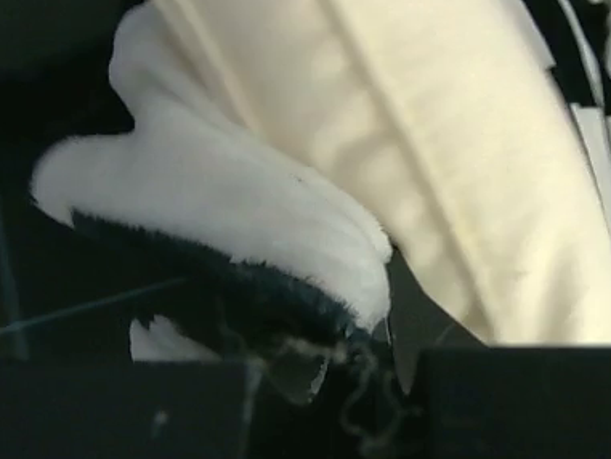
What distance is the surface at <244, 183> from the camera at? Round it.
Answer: About 12 centimetres
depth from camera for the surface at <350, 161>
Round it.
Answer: About 14 centimetres
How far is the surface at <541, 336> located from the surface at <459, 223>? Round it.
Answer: About 3 centimetres
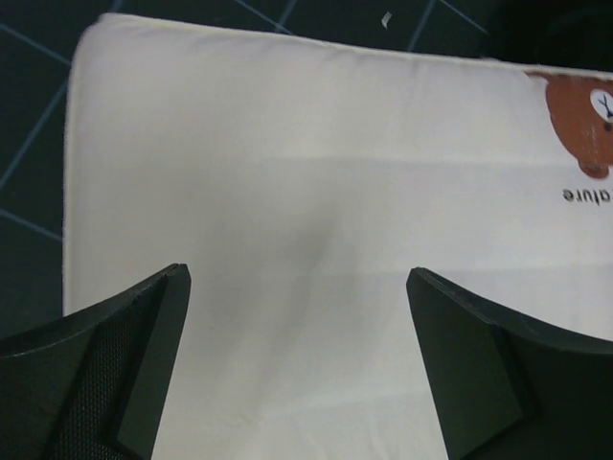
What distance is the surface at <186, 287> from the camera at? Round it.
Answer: About 15 centimetres
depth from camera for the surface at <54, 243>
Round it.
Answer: About 24 centimetres
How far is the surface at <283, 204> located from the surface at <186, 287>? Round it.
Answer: About 8 centimetres
